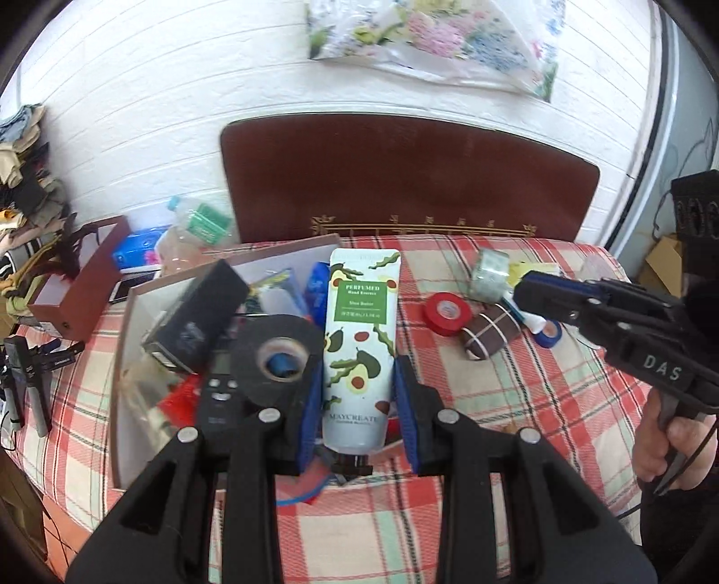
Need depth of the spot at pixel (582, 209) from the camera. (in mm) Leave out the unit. 441
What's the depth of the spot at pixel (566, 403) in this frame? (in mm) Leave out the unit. 287
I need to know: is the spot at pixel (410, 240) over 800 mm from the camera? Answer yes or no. no
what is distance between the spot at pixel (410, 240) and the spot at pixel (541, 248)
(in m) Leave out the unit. 0.315
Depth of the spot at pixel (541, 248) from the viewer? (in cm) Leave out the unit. 52.7
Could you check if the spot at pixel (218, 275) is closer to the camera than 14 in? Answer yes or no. yes
